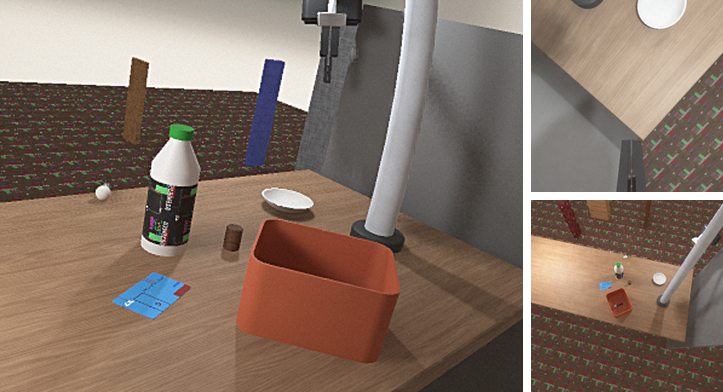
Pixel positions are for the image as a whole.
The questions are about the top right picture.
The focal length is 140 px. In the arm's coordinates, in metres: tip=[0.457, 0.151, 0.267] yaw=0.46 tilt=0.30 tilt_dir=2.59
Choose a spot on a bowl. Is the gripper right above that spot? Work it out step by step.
Bowl: at (661, 12)
Going straight down, the gripper lands at: (647, 108)
Error right in the image ≈ 0.027 m
Error up in the image ≈ 0.201 m
Image right, in the arm's axes = (cos(yaw), sin(yaw)) = (cos(0.46), sin(0.46)) = (0.896, 0.444)
Image up, in the arm's axes = (-sin(yaw), cos(yaw)) = (-0.444, 0.896)
Move = error right · image right + error up · image up = 0.027 · (0.896, 0.444) + 0.201 · (-0.444, 0.896) = (-0.065, 0.192) m
Goal = tip + move = (0.457, 0.151) + (-0.065, 0.192) = (0.392, 0.343) m
Length of the move = √((-0.065)² + 0.192²) = 0.203 m
Lined up (within 0.02 m)? 0.203 ≥ 0.02, so no
